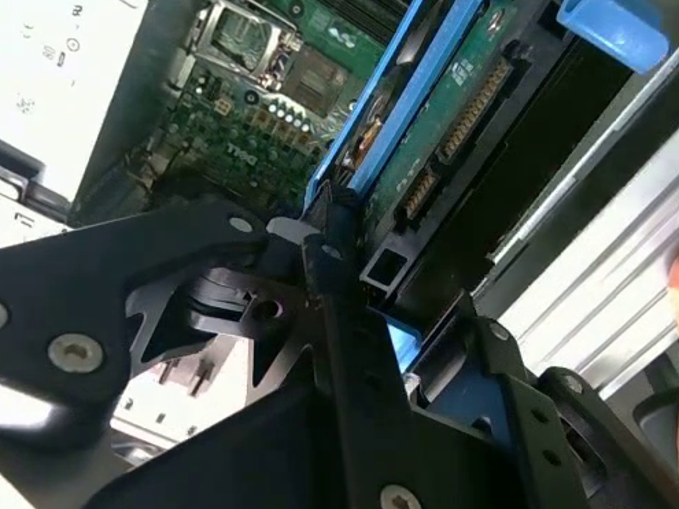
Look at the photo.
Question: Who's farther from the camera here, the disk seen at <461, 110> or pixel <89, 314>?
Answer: disk seen at <461, 110>

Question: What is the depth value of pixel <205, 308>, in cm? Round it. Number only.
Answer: 11

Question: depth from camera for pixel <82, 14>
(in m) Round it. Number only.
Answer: 0.28

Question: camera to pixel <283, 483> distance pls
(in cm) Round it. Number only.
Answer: 7

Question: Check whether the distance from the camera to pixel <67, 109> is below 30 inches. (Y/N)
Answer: Y.

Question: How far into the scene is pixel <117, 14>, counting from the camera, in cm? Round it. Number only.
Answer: 28

